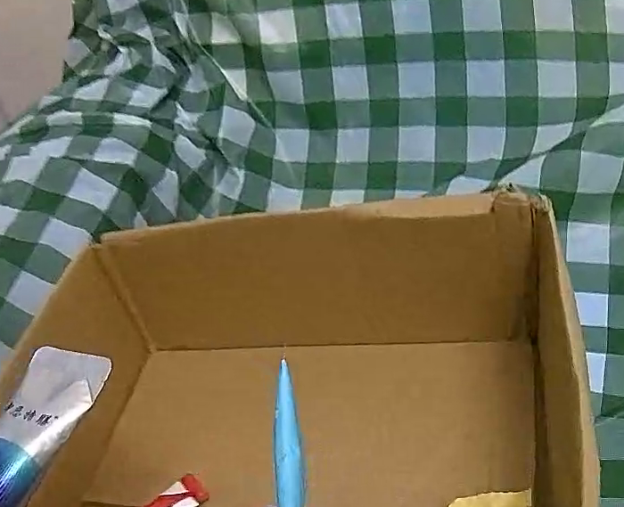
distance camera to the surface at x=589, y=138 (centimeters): 44.9
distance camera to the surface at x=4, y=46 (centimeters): 91.4
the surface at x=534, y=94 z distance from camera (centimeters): 52.4
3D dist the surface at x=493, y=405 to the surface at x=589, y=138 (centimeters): 21.7
